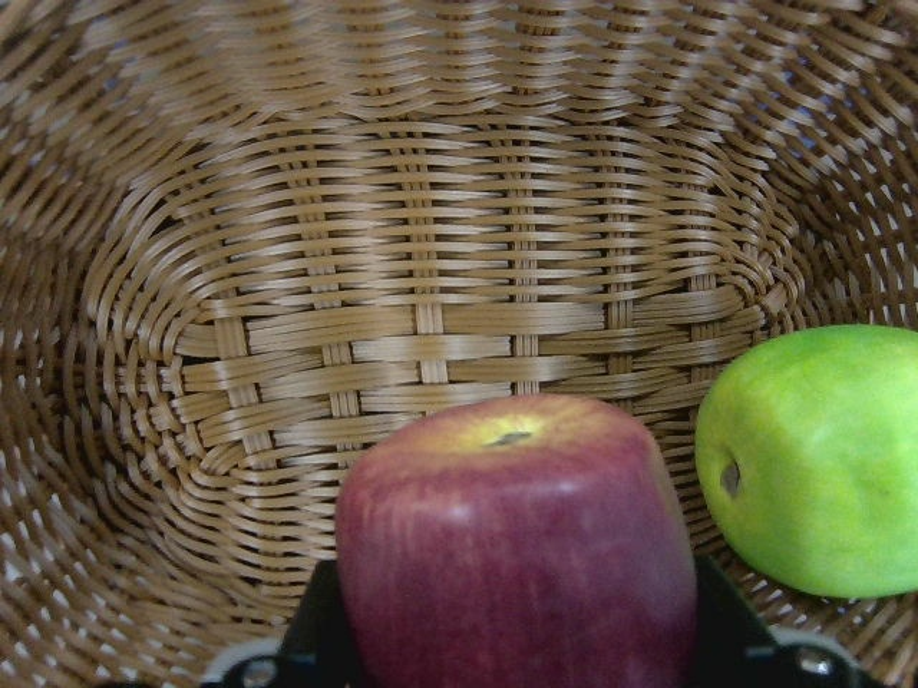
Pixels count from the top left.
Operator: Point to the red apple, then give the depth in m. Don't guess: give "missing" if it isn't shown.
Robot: x=517, y=561, 0.12 m
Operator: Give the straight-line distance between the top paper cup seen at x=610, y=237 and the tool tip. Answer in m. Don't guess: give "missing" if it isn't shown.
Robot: missing
